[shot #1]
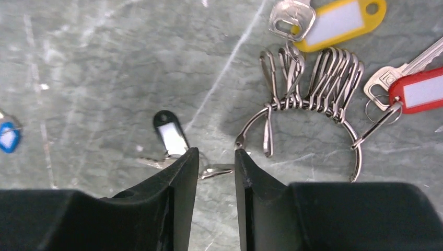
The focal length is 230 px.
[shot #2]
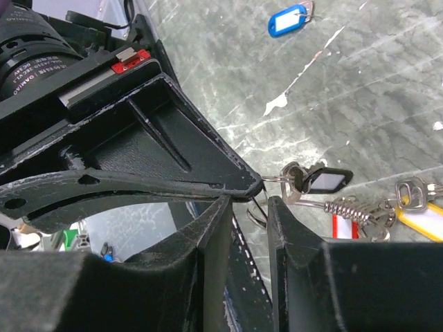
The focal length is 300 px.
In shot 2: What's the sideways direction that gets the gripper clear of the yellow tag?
Left
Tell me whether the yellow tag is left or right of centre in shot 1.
Right
